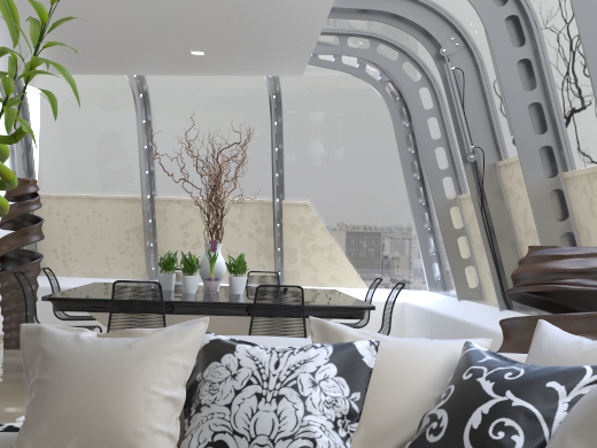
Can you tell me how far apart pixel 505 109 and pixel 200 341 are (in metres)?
4.31

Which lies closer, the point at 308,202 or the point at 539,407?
the point at 539,407

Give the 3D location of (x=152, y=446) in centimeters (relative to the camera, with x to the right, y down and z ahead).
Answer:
(-40, 61, 279)

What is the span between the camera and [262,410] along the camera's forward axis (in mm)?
2840

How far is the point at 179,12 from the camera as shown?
764 centimetres

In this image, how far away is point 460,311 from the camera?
8.94 meters

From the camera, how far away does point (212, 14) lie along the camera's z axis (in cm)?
767

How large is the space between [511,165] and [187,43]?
2984mm

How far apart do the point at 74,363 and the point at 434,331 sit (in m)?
6.97

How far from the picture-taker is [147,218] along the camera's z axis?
39.5ft

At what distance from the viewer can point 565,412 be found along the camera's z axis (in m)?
2.64

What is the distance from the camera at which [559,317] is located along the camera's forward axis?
14.0ft

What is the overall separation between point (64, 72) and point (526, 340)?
3.29 meters

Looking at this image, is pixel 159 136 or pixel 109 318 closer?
pixel 109 318

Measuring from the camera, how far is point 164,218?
1214 centimetres

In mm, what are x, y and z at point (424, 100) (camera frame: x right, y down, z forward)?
(1293, -1266, 10478)

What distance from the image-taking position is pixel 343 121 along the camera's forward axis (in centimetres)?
1152

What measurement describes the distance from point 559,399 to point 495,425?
186 millimetres

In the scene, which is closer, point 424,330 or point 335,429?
point 335,429

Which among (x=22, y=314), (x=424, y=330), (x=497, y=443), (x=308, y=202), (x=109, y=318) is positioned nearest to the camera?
(x=497, y=443)

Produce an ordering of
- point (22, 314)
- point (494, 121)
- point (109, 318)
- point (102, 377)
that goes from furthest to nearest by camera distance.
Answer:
1. point (22, 314)
2. point (494, 121)
3. point (109, 318)
4. point (102, 377)

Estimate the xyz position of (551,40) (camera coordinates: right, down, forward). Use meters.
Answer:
(1.61, -1.16, 6.49)

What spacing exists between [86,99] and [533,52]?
6613mm
